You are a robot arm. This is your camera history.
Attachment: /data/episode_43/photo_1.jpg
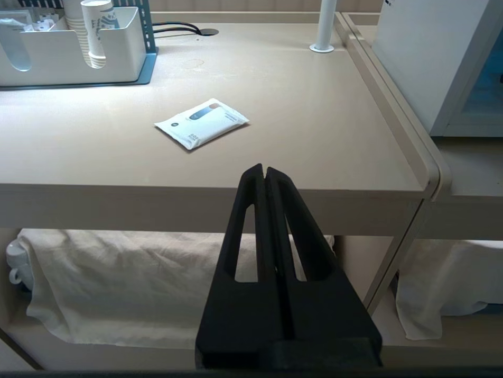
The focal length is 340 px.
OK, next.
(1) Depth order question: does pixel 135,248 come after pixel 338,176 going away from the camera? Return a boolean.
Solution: True
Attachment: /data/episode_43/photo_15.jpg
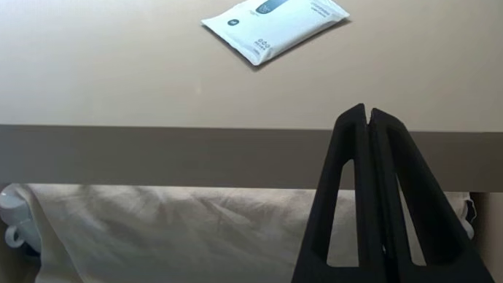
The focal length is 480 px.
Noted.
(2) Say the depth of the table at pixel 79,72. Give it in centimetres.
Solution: ~48.8 cm
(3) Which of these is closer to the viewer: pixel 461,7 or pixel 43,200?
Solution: Pixel 461,7
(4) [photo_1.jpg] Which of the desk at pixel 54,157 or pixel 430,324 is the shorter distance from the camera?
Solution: The desk at pixel 54,157
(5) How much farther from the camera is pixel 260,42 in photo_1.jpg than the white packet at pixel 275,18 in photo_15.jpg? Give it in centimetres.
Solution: 35.6 cm
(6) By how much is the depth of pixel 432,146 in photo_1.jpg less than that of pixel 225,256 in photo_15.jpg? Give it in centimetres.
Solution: 30.8 cm
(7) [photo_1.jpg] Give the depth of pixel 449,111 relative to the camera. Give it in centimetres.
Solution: ~50.0 cm
